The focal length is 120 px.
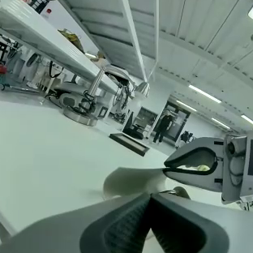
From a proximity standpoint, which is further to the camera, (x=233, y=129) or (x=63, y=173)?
(x=233, y=129)

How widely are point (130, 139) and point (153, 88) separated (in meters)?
3.88

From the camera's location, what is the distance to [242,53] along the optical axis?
4.935 feet

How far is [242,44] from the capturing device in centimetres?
134.5

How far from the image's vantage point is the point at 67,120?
0.43m

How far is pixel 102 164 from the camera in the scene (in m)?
0.25

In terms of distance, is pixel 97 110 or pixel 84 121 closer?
pixel 84 121

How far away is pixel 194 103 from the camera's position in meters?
3.73

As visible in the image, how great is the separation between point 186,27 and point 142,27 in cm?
140.1

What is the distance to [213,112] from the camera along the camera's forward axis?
3560 mm

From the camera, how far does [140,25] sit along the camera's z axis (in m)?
1.20

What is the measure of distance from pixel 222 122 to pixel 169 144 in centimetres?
212.0

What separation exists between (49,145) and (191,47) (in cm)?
308.9

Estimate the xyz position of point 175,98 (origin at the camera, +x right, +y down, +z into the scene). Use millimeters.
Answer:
(1652, -977, 3897)

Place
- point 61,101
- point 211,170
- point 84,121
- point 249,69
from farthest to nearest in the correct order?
point 249,69 > point 61,101 > point 84,121 > point 211,170

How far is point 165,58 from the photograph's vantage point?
11.064 feet

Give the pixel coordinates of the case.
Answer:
(132,182)

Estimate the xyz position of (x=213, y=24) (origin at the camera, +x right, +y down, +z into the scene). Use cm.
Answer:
(139.1, -179.7, 142.0)
